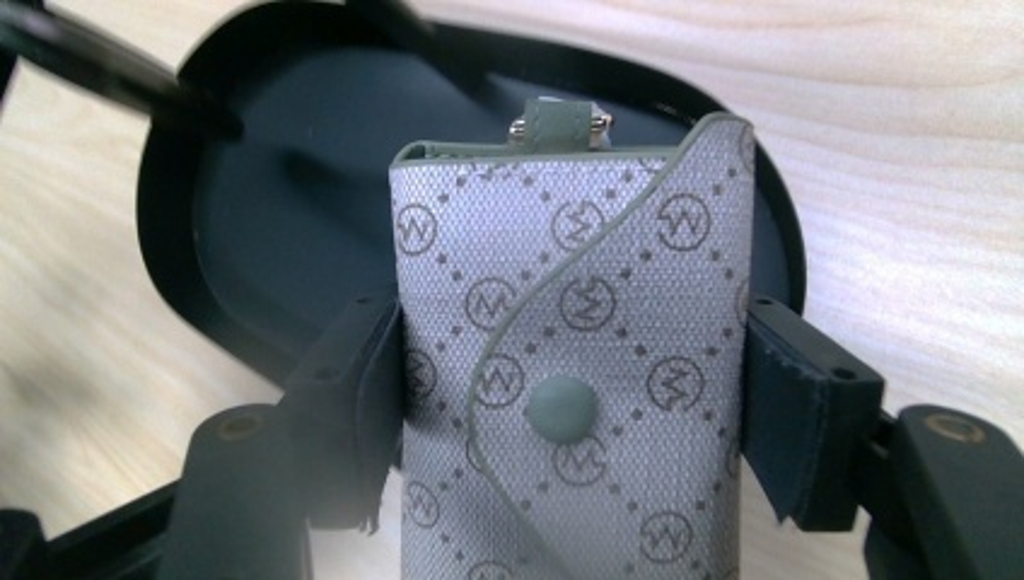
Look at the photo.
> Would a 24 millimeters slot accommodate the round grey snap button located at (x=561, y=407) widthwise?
Yes.
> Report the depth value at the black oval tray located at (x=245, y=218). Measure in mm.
262 millimeters.
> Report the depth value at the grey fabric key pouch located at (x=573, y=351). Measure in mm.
79 millimeters.
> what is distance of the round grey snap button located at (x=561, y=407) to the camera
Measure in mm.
78 millimeters.
